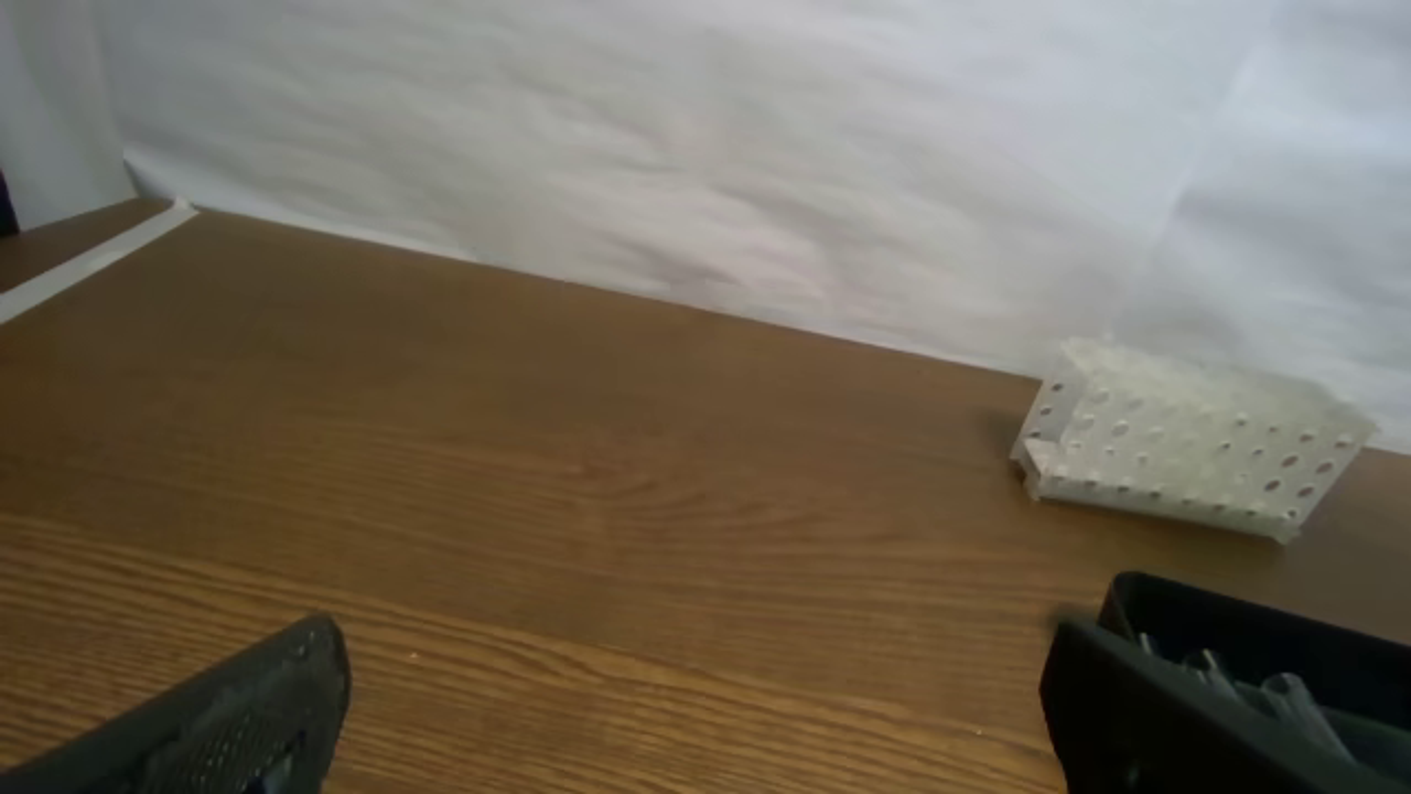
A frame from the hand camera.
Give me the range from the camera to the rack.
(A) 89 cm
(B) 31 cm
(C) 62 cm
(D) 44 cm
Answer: D
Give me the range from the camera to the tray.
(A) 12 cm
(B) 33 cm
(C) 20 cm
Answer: B
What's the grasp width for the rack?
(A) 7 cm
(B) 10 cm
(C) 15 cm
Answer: B
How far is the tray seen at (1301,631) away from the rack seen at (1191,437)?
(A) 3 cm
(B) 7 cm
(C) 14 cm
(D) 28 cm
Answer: C
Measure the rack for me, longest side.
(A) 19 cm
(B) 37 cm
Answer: A
